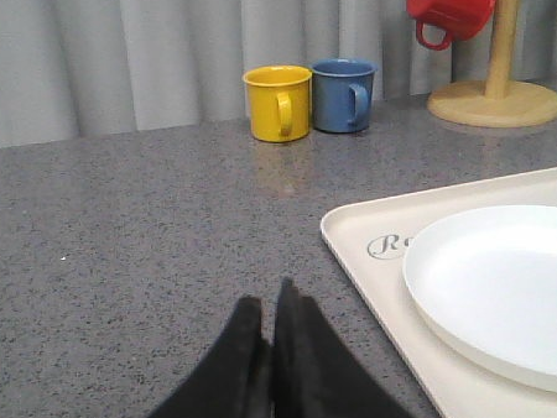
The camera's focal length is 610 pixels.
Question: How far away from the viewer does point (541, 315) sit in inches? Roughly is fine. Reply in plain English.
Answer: 15 inches, roughly.

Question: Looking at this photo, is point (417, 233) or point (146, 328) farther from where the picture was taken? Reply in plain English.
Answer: Farther: point (417, 233)

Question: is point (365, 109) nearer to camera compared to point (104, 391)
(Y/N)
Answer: N.

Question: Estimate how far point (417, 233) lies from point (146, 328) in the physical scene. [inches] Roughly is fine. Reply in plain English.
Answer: 9 inches

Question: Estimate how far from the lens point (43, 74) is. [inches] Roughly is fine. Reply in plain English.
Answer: Roughly 26 inches from the viewpoint.

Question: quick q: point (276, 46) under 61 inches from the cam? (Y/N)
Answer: Y.

